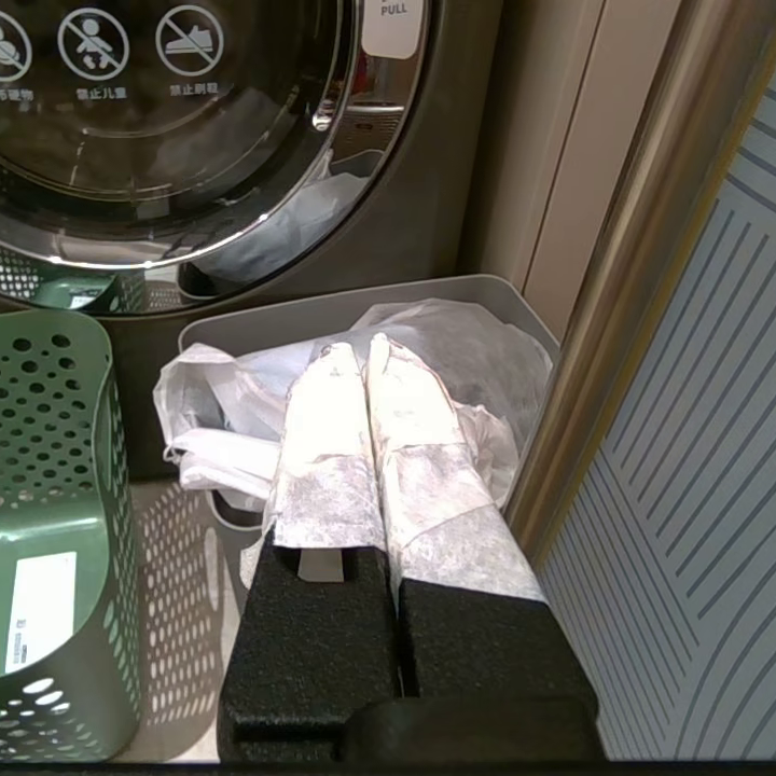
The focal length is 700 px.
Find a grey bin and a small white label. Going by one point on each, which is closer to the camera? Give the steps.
Grey bin: pixel (243, 332), depth ≈ 72.0 cm
Small white label: pixel (46, 574), depth ≈ 82.6 cm
Comparison: 72.0 < 82.6
Closer: grey bin
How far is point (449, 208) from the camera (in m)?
0.703
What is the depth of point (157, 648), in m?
0.761
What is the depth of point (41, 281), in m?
0.667
